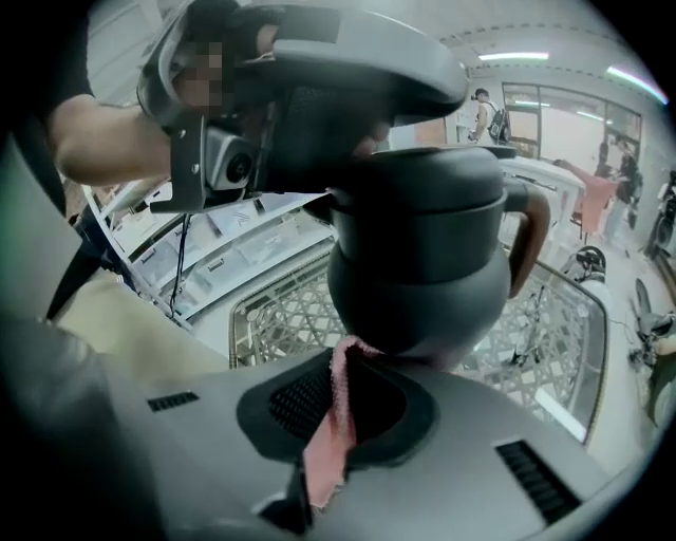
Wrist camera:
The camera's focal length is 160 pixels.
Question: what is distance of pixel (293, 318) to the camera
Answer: about 30.4 centimeters

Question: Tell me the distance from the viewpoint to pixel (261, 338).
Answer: about 28.1 centimeters

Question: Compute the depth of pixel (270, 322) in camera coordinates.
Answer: about 30.6 centimeters

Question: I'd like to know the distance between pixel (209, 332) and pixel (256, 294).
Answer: about 154.4 centimeters

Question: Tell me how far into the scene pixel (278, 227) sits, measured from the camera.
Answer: about 139.3 centimeters

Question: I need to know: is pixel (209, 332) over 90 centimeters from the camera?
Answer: yes

